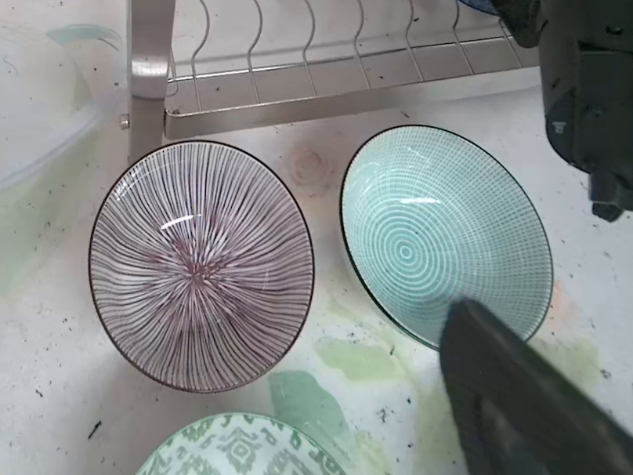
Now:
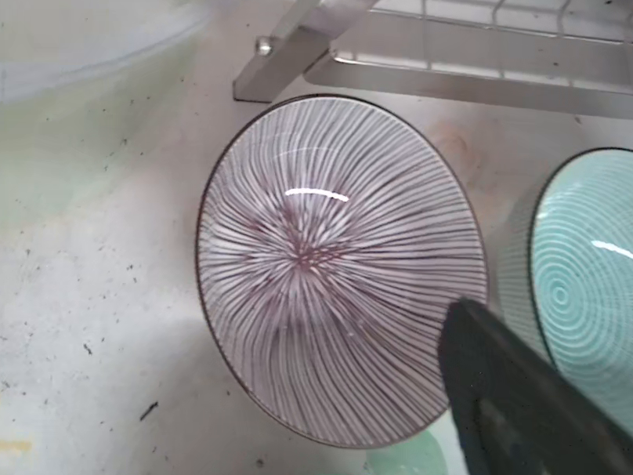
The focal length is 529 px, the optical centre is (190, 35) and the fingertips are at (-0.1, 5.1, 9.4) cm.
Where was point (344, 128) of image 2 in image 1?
[198, 165]
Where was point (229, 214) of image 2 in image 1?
[128, 253]
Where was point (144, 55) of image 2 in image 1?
[55, 154]
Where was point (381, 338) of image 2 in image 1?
[256, 316]
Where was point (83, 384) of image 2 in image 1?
[39, 422]
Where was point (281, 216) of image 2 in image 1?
[174, 247]
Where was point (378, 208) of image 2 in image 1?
[245, 220]
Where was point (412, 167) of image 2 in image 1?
[253, 179]
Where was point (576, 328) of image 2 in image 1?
[421, 274]
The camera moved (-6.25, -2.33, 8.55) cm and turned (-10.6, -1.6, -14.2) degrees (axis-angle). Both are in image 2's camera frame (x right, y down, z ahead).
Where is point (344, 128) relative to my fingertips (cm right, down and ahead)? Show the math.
Match in image 1: (198, 165)
Lens distortion: small
With the camera's turn undone = (198, 165) rotated by (10.6, 1.6, 14.2) degrees = (193, 65)
Shift in x = 193 - 344 = -151 px
Pixels from centre = 193 - 190 = 3 px
Depth = (focal length * move right - pixels from centre * move ahead) / shift = (529 * (-6.25) - 3 * 8.55) / (-151) = (-3306.25 - 25.65) / (-151) = -3331.9 / (-151) = 22.1 cm
Right of the camera ≈ 6.4 cm
Down from the camera ≈ 3.6 cm
From the fingertips = (right, down, depth) - fingertips = (6.4, 3.6, 22.1) - (-0.1, 5.1, 9.4) = (6.5, -1.5, 12.7) cm
Between the fingers? no
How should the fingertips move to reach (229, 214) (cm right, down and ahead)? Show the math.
Match in image 1: (128, 253)
Lens distortion: small
With the camera's turn undone = (128, 253) rotated by (10.6, 1.6, 14.2) degrees = (109, 127)
Shift in x = 109 - 229 = -120 px
Pixels from centre = 109 - 190 = -81 px
Depth = (focal length * move right - pixels from centre * move ahead) / shift = (529 * (-6.25) - (-81) * 8.55) / (-120) = (-3306.25 - (-692.55)) / (-120) = -2613.7 / (-120) = 21.8 cm
Right of the camera ≈ 1.6 cm
Down from the camera ≈ 6.9 cm
From the fingertips = (right, down, depth) - fingertips = (1.6, 6.9, 21.8) - (-0.1, 5.1, 9.4) = (1.7, 1.8, 12.4) cm
Between the fingers? no
